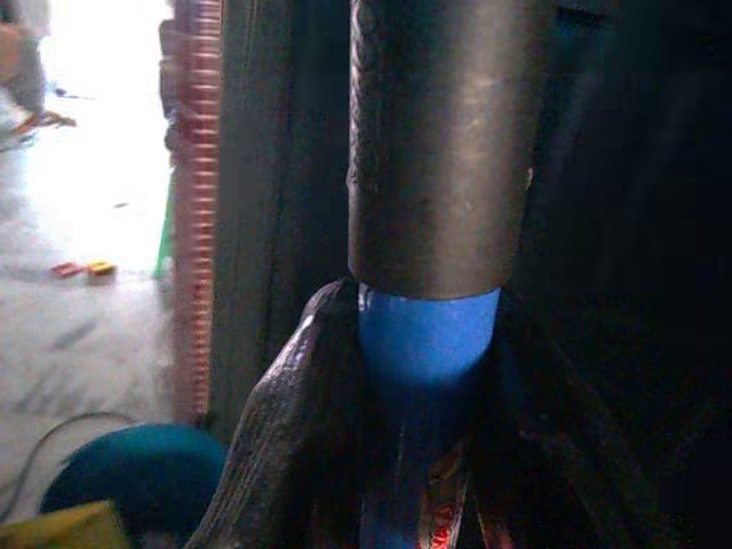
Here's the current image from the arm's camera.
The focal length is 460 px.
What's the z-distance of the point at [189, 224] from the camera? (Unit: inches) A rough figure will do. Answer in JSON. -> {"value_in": 28}
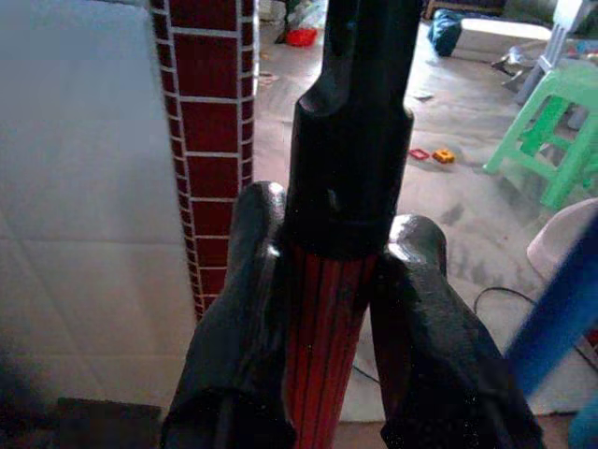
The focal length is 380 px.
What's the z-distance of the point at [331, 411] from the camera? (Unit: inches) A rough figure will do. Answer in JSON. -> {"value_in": 4}
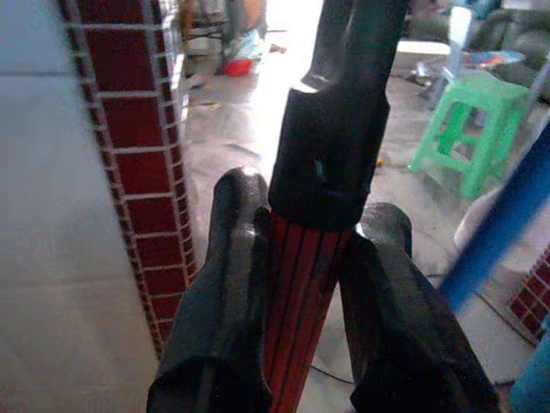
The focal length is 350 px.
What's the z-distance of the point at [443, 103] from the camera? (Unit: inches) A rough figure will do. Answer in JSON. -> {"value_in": 53}
